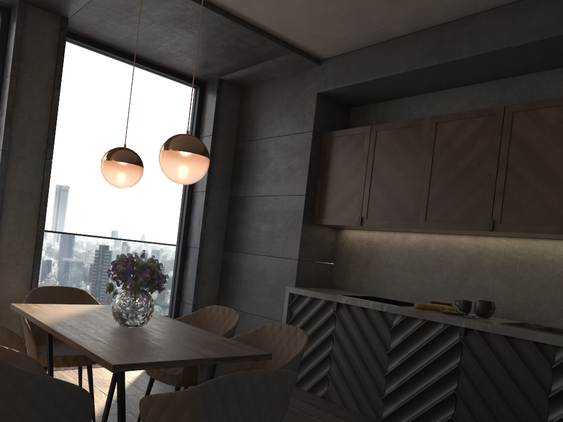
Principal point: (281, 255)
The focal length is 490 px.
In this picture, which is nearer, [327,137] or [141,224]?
[327,137]

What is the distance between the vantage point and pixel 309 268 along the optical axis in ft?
15.0

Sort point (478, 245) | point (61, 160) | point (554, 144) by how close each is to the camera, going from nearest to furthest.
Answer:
point (554, 144), point (478, 245), point (61, 160)

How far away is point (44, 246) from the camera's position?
4378mm

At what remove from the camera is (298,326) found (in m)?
4.29

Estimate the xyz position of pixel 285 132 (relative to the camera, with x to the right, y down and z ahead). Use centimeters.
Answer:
(4, -120, 475)

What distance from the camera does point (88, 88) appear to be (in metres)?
4.52

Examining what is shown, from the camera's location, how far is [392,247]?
4.30 m

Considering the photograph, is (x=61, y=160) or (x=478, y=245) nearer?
(x=478, y=245)

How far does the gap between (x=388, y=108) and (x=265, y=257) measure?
1823mm

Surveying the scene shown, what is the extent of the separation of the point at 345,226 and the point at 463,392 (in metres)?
1.77

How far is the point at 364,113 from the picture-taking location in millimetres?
4665

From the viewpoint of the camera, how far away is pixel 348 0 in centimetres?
340

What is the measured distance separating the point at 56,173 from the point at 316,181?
2.37 metres

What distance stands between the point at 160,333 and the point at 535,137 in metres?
2.63

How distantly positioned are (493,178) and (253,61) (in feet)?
8.11

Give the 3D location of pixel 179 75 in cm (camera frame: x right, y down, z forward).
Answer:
(-107, -189, 509)

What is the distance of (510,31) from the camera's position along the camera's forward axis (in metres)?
3.18

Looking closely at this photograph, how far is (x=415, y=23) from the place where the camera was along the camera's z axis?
3.61 meters

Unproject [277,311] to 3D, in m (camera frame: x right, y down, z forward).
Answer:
(-0.03, 0.54, 4.62)

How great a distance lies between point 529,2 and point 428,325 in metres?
2.19

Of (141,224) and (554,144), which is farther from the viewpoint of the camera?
(141,224)

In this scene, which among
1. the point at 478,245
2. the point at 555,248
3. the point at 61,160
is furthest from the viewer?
the point at 61,160
